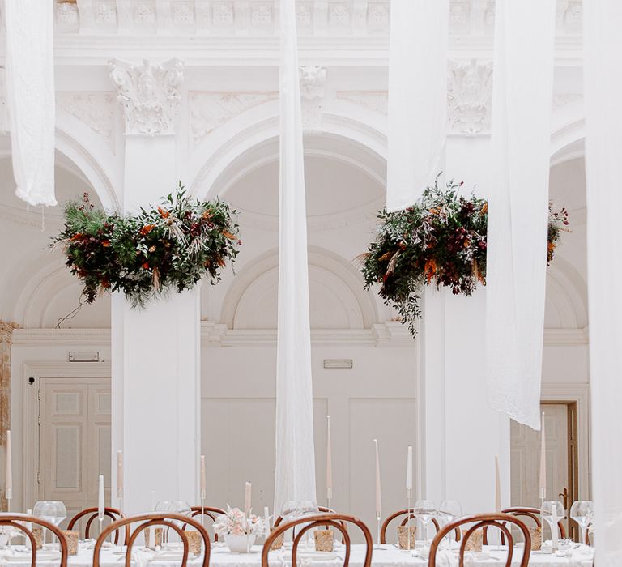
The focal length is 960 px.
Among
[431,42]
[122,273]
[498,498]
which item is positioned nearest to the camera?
[431,42]

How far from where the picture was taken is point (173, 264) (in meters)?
6.80

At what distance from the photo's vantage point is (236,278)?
10.6 meters

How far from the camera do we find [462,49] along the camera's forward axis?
723 cm

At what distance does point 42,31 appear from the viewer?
4312mm

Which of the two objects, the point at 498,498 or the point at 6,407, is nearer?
the point at 498,498

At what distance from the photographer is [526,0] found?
3674 millimetres

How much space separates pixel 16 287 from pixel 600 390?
29.6 ft

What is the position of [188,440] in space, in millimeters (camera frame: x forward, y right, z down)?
(7094, -904, 1155)

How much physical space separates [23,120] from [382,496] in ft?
23.4

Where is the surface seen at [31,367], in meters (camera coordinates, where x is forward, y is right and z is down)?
(10.53, -3.05, 0.92)

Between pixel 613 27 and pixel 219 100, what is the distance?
5.42 meters

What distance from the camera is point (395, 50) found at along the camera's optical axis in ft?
13.0

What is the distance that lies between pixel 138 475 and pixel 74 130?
2658 mm

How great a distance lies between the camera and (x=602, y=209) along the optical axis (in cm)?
231

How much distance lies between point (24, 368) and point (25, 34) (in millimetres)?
6849

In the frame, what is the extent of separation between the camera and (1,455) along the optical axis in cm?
996

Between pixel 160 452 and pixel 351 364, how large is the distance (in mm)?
3835

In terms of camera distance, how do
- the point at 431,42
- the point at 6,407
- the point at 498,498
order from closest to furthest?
the point at 431,42 → the point at 498,498 → the point at 6,407

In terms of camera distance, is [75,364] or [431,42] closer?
[431,42]

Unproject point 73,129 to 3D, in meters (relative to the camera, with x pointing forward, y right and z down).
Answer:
(7.39, -1.82, -1.18)

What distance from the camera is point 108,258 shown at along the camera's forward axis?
6770mm

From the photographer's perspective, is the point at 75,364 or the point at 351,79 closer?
the point at 351,79
